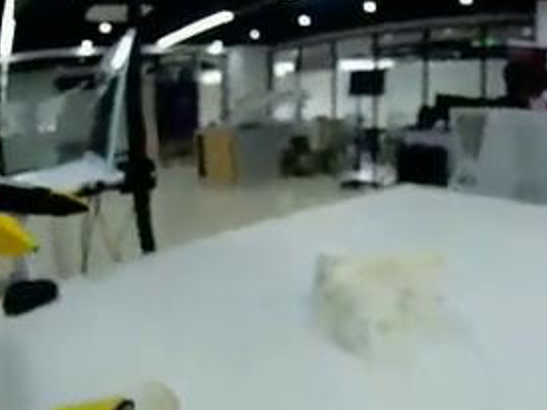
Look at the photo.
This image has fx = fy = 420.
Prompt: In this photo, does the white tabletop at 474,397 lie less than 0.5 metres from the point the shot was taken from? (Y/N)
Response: Y.

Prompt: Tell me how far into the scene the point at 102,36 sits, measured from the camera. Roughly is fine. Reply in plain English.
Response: It's roughly 6.3 metres from the lens.

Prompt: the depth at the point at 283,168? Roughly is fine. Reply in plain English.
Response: Close to 6.1 metres.

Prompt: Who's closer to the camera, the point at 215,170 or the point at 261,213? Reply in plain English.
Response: The point at 261,213 is closest.

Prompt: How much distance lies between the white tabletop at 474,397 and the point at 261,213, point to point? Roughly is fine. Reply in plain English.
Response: Roughly 4.0 metres.

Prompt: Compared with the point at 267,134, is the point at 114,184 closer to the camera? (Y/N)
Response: Y.

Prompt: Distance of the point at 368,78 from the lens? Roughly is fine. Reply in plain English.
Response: 4.8 metres.

